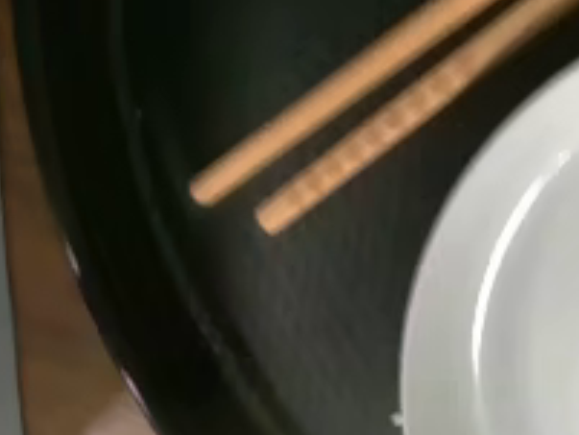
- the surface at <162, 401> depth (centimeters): 27.0
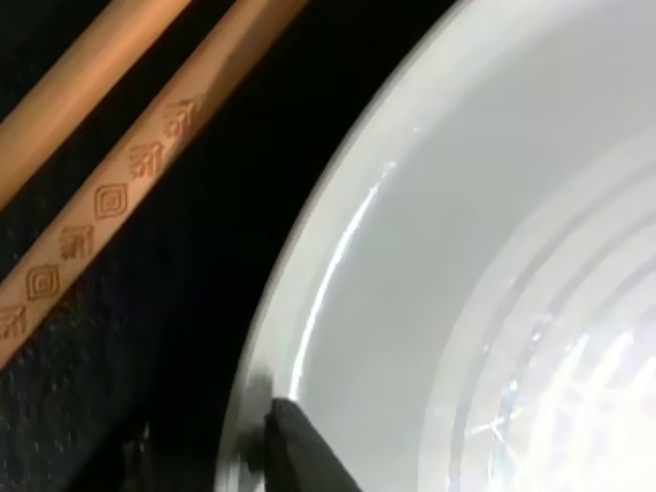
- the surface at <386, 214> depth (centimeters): 10.2
